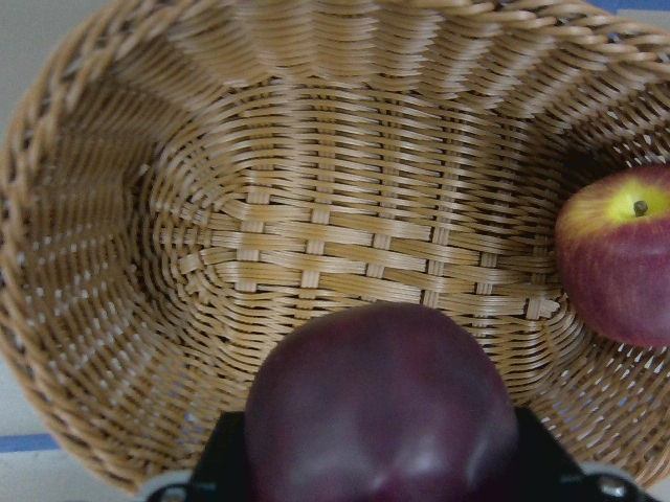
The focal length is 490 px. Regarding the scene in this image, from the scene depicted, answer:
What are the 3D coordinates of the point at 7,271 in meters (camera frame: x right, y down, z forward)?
(-0.122, 0.008, 0.180)

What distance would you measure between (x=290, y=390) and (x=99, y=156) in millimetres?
146

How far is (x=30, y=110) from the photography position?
6.73 inches

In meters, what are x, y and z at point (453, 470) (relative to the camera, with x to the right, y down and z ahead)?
(0.025, 0.047, 0.105)

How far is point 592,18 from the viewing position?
19.1cm

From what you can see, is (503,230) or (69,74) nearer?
(69,74)

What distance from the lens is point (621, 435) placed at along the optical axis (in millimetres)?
263

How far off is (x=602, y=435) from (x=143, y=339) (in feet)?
0.83

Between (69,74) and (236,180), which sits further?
(236,180)

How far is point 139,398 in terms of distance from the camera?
231 millimetres

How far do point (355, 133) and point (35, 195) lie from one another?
5.68 inches

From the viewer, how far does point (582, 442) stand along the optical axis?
27.0 cm

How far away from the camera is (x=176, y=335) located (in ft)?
0.84

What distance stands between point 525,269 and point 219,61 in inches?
7.61

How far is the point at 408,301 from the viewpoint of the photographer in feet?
0.88

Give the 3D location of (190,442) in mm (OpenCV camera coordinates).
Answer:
(-71, 92, 233)

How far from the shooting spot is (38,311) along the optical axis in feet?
0.64

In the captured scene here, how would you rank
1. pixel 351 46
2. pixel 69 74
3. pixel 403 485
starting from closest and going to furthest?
pixel 403 485 < pixel 69 74 < pixel 351 46

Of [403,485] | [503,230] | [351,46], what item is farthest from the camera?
[503,230]

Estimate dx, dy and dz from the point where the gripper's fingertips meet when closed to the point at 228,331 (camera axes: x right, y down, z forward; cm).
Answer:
(-6.9, -1.5, 9.8)

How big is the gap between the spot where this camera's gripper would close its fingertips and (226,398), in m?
0.12

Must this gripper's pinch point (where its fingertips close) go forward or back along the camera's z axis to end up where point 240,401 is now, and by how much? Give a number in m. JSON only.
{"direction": "forward", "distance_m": 0.097}

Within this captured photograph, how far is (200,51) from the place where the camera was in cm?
19.7

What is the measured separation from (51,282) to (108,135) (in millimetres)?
66

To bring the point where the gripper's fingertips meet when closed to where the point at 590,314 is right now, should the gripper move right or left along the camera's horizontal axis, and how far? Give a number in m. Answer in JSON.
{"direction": "right", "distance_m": 0.109}

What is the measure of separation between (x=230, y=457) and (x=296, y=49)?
16.9 cm
